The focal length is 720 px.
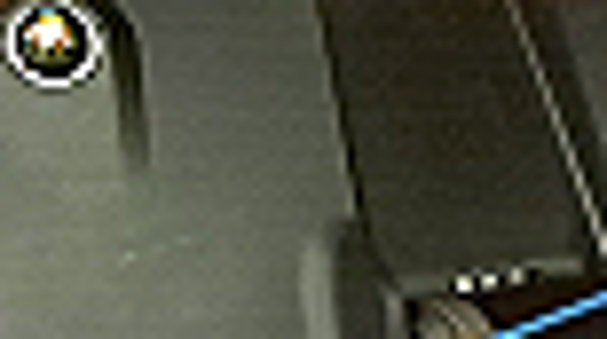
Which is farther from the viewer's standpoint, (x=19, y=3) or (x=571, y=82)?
(x=571, y=82)

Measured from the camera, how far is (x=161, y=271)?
41.2cm

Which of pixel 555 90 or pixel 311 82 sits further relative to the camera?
pixel 555 90

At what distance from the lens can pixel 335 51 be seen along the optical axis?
0.516m

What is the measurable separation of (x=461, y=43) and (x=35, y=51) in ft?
0.990

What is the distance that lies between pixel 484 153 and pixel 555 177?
0.188 feet

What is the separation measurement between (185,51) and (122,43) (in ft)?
0.126

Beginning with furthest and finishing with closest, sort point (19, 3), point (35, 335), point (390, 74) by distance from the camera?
point (390, 74)
point (19, 3)
point (35, 335)

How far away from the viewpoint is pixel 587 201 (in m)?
0.512

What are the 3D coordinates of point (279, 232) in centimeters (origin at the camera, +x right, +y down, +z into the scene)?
(-1.4, 3.8, 42.9)

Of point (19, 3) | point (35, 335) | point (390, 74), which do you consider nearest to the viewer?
point (35, 335)

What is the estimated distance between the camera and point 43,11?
435 mm

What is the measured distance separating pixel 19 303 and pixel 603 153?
0.394 meters

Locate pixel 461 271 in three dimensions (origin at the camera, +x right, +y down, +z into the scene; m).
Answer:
(0.106, 0.069, 0.476)

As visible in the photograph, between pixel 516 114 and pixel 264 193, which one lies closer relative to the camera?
pixel 264 193

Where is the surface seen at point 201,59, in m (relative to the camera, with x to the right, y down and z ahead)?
(-0.064, -0.070, 0.456)

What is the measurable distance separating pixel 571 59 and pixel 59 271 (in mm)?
384

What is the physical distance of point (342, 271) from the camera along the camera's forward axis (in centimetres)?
41.8

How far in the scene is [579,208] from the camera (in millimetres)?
513

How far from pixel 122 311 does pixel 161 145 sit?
0.328 feet

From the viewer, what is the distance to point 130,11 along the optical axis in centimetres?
45.8

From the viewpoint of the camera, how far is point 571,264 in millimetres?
495

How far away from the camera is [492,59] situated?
54.4 centimetres
